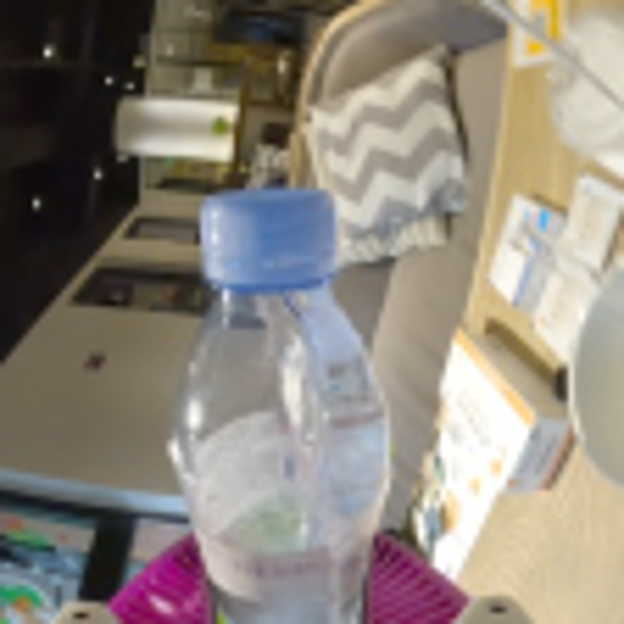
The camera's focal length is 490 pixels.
[request] Locate the patterned cushion and estimate the distance from the camera (centimeters).
[reply] 403,125, 107 cm
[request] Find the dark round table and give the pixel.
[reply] No dark round table in this image.
[request] How far away from the viewer does point 91,119 sit? Report lengths in centimeters. No need to be exact.
[reply] 445
